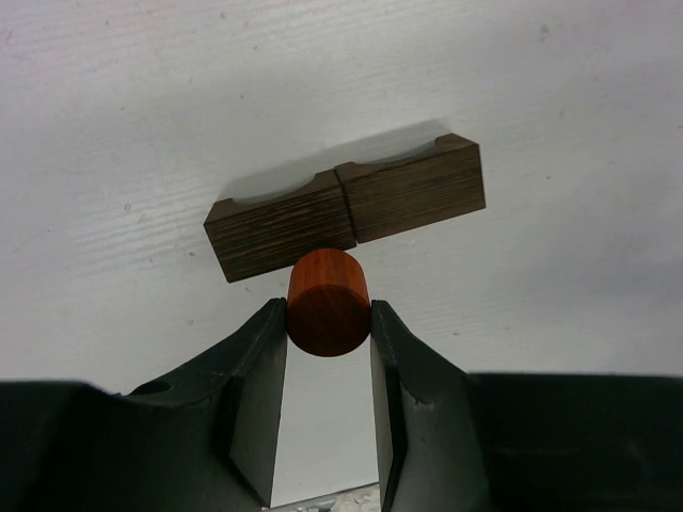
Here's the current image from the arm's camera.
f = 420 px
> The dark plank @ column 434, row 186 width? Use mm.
The real width of the dark plank @ column 434, row 186 is roughly 31 mm.
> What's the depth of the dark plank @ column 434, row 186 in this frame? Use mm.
The dark plank @ column 434, row 186 has a depth from the camera of 181 mm.
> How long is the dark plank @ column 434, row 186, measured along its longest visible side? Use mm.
The physical length of the dark plank @ column 434, row 186 comes to roughly 60 mm.
